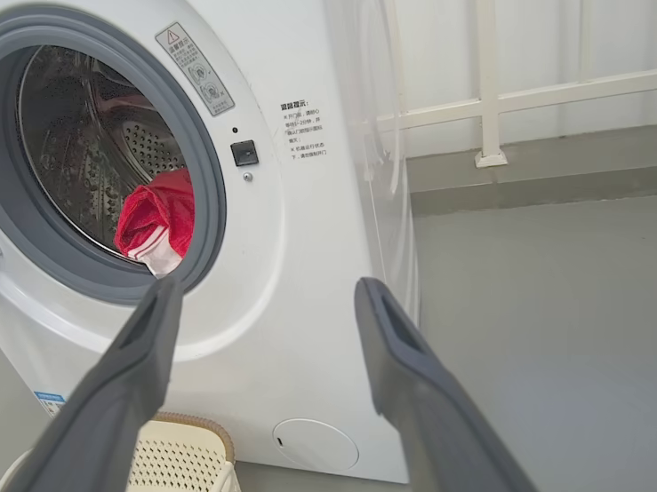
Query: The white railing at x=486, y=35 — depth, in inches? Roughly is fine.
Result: 38
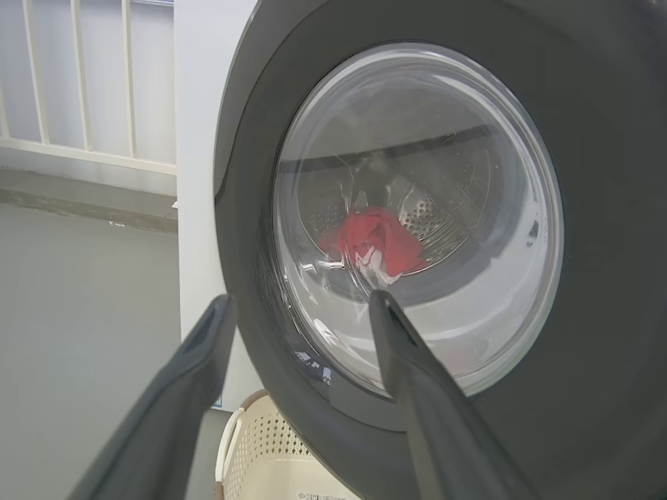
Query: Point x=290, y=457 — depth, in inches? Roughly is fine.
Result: 22
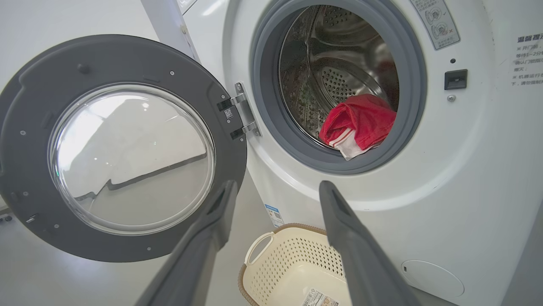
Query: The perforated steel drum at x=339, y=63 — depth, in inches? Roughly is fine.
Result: 23
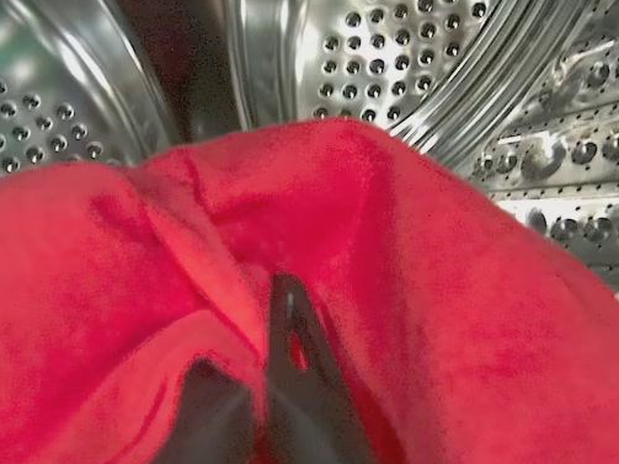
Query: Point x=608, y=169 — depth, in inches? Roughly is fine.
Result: 11
